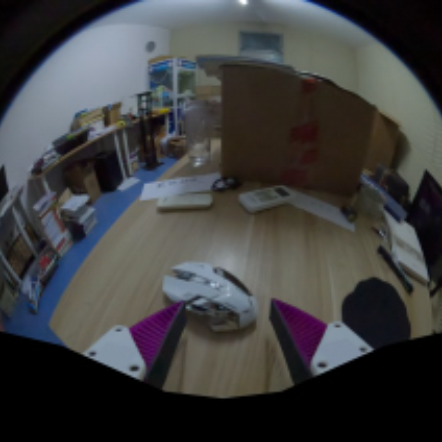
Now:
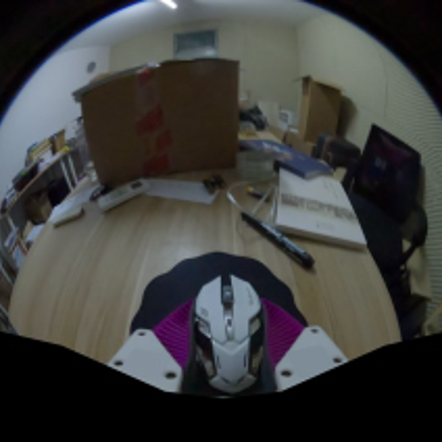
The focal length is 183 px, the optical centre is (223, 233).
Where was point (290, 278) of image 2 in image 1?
[404, 299]
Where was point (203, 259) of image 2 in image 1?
[370, 282]
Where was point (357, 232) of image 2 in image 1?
[425, 272]
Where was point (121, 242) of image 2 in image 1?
[299, 257]
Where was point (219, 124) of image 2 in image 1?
[356, 158]
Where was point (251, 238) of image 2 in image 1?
[385, 269]
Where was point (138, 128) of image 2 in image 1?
[291, 134]
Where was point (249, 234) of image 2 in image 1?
[384, 265]
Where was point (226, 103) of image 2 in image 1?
[364, 142]
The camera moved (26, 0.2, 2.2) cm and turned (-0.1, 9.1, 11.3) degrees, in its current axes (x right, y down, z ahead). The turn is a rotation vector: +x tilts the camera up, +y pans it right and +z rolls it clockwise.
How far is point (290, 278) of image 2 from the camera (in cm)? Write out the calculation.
Match in image 1: (404, 299)
Lens distortion: too large to triangulate
Estimated depth ≈ 22.7 cm
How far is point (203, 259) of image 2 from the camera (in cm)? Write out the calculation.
Match in image 1: (370, 282)
Lens distortion: too large to triangulate
Estimated depth ≈ 24.9 cm
